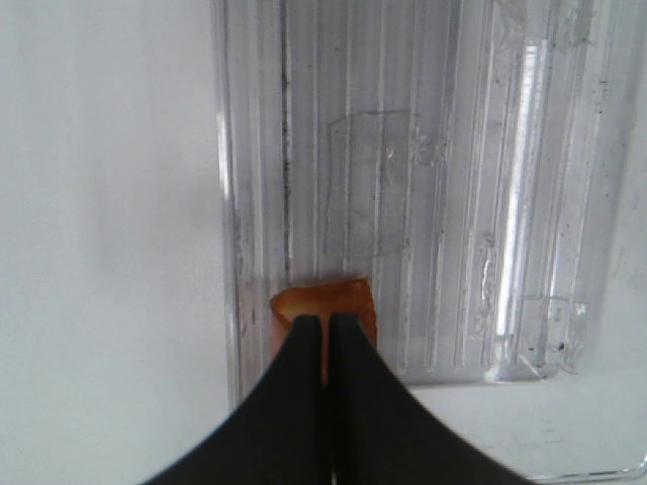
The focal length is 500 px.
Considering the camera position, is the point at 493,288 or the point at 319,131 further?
the point at 493,288

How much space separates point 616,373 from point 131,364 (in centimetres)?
19.2

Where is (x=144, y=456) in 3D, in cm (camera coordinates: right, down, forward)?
(-6.9, 9.1, 19.4)

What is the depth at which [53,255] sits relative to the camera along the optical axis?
0.171 meters

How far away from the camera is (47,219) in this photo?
168 millimetres

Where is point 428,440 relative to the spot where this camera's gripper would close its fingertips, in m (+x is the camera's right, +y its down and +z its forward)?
(0.015, -0.002, -0.052)

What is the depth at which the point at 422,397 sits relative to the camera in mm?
200

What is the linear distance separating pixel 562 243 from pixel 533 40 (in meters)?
0.074

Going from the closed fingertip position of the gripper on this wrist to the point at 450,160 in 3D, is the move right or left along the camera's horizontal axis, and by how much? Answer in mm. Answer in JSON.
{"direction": "right", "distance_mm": 46}

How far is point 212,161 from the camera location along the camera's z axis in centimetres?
16.9

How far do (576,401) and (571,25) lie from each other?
0.147 m

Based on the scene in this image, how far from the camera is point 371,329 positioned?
18.5 cm

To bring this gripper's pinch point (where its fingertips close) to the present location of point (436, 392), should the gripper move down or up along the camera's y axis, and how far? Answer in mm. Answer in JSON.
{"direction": "down", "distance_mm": 37}

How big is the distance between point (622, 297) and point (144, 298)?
18.2cm

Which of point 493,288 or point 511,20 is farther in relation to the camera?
point 493,288

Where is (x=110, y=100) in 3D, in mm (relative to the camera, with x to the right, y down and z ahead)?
(-67, -38, 161)

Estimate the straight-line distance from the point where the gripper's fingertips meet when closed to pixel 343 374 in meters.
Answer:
0.032

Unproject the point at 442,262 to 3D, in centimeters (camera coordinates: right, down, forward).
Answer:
(4.5, 1.6, 18.6)

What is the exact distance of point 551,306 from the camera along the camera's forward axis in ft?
0.640

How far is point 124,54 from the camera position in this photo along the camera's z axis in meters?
0.158

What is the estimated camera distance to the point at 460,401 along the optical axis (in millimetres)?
203

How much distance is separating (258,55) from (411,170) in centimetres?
6.5

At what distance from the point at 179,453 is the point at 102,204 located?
101 millimetres

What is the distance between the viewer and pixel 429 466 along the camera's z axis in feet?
0.203
